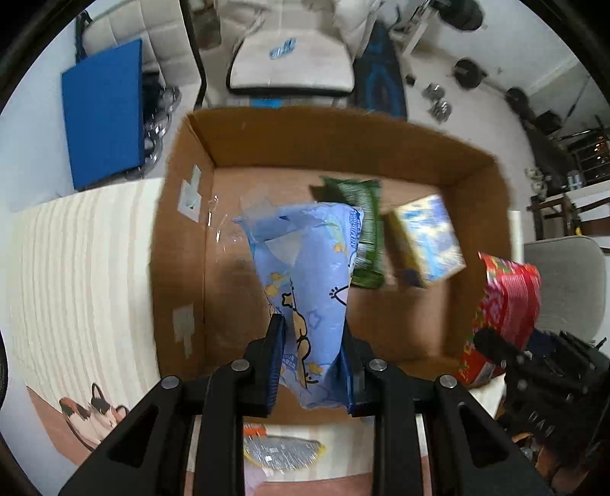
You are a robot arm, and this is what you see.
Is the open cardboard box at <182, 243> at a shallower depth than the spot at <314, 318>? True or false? False.
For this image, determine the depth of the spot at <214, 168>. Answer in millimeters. Looks like 242 mm.
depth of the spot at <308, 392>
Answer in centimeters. I'd say 9.3 cm.
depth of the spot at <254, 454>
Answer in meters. 0.233 m, roughly.
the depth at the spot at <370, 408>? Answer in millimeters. Depth: 64 mm.
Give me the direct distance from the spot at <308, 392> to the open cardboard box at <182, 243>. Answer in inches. My estimate is 6.3 in.
